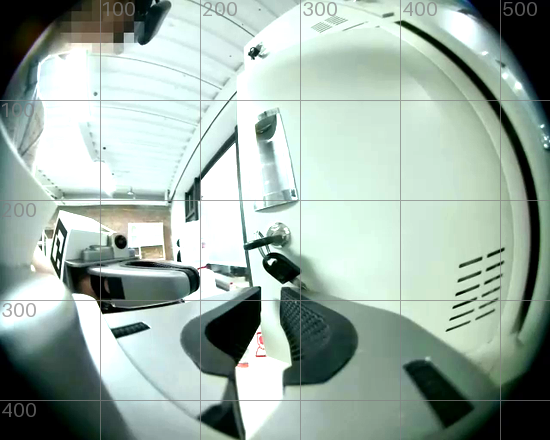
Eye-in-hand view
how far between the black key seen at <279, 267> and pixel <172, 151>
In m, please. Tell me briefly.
Roughly 3.00 m in a straight line.
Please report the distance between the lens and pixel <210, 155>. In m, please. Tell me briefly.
It's 2.05 m away.
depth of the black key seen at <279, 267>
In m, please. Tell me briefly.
Close to 0.11 m.
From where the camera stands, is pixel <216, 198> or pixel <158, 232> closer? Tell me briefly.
It's pixel <216, 198>.
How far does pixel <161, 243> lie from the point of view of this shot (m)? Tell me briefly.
About 3.29 m.
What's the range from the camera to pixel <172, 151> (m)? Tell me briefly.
Depth: 1.95 m.
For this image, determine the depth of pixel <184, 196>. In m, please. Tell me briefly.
It's 3.25 m away.
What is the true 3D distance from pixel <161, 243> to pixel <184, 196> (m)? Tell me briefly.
1.64 m or so.
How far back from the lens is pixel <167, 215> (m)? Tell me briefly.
Depth: 3.48 m.
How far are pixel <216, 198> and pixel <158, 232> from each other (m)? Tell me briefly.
About 2.90 m, straight-line.
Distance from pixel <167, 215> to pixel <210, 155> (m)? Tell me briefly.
I'd say 2.79 m.
